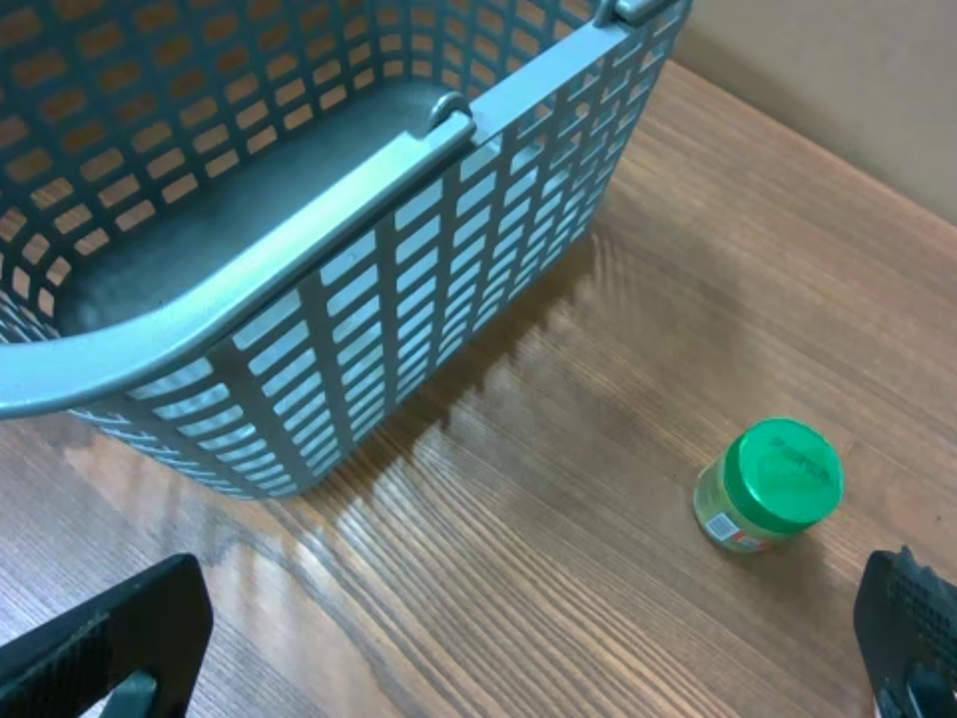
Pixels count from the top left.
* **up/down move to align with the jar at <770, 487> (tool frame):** 15.9 centimeters down
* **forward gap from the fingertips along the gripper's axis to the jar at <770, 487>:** 23.4 centimeters
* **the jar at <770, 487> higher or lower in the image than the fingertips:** higher
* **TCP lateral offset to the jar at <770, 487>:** 13.6 centimeters right
